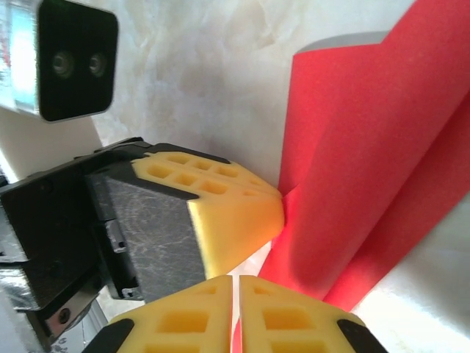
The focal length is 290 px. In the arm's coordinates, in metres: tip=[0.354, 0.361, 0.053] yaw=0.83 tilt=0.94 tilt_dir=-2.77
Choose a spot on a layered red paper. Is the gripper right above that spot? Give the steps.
Layered red paper: at (376, 167)
Going straight down, the gripper lands at: (316, 258)
Gap right in the image ≈ 0.028 m
Gap up in the image ≈ 0.039 m
Image right, in the arm's axes = (cos(yaw), sin(yaw)) = (cos(0.83), sin(0.83)) = (0.675, 0.738)
Image up, in the arm's axes = (-sin(yaw), cos(yaw)) = (-0.738, 0.675)
Move = gap right × image right + gap up × image up = 0.028 × (0.675, 0.738) + 0.039 × (-0.738, 0.675) = (-0.010, 0.047) m
Goal = tip + move = (0.354, 0.361) + (-0.010, 0.047) = (0.344, 0.408) m
Length of the move = √((-0.010)² + 0.047²) = 0.048 m
Lined up (within 0.02 m)? 0.048 ≥ 0.02, so no
